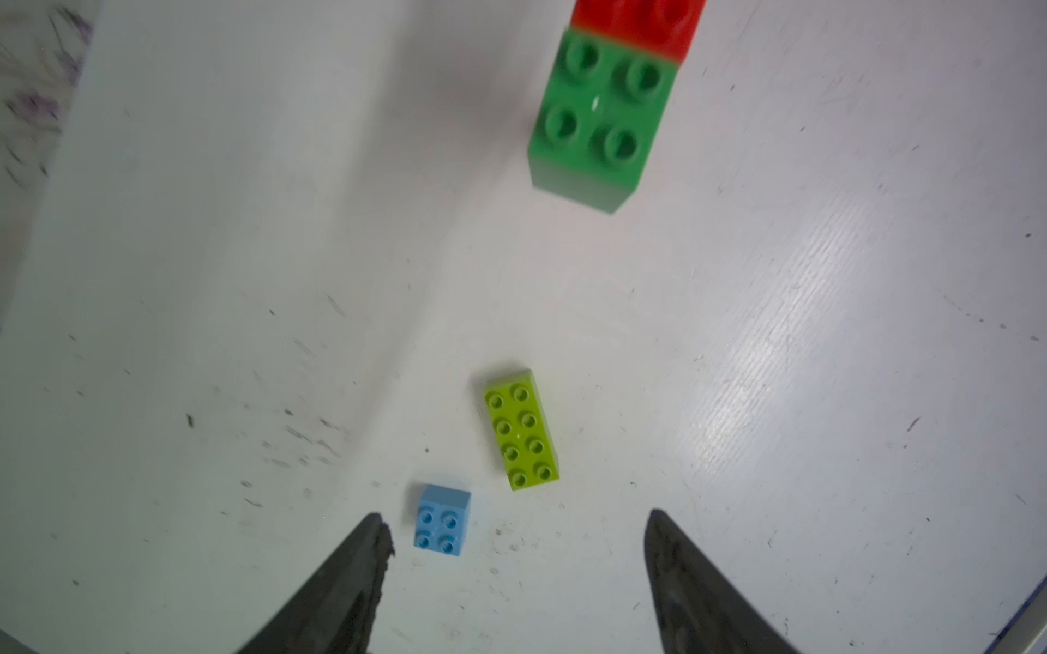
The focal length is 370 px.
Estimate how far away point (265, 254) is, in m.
0.251
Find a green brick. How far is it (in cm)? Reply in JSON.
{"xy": [608, 87], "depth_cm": 9.3}
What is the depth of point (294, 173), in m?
0.243
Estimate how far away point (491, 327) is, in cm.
24.2
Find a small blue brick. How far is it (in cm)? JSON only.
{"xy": [441, 523], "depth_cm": 23.5}
